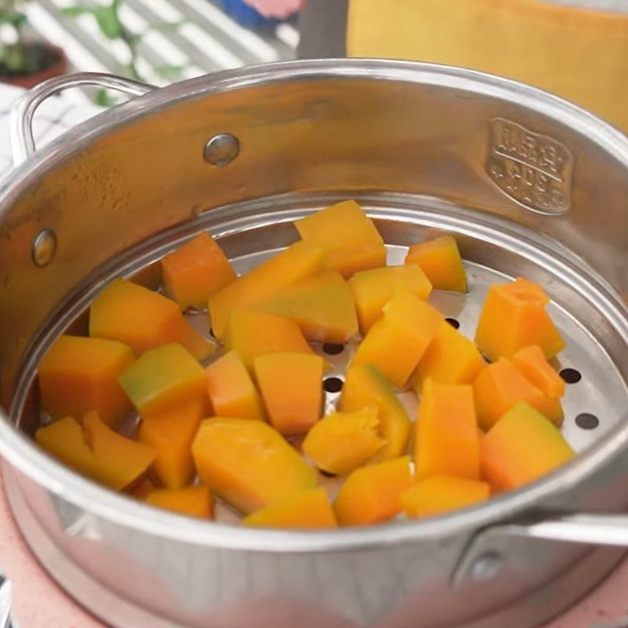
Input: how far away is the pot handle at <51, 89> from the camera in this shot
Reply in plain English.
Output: 558mm, roughly.
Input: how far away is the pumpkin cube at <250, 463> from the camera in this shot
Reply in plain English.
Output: 492mm, roughly.
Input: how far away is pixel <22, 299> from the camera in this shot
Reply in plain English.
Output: 549mm, roughly.
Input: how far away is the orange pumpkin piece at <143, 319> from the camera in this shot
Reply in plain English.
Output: 549mm, roughly.
